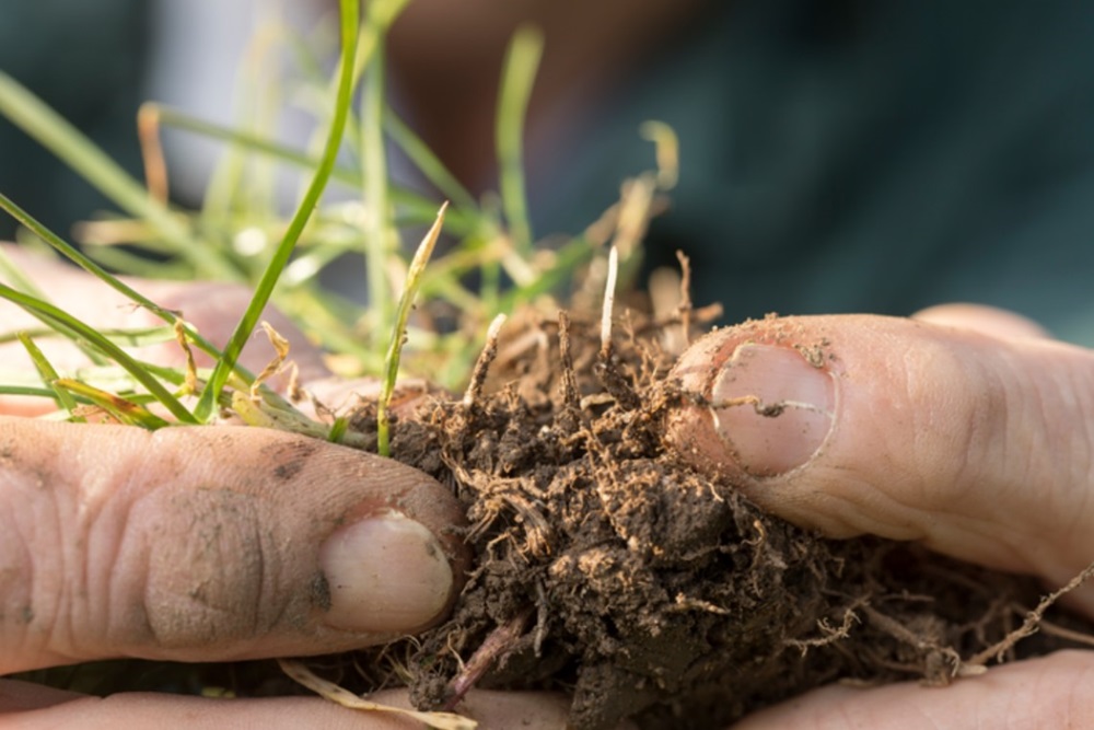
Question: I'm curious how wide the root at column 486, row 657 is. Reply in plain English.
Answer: roughly 0.1 in

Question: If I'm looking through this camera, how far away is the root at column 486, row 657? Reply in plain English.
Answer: Roughly 5.1 in from the viewpoint.

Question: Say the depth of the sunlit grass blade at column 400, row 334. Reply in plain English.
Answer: About 5.2 in from the camera.

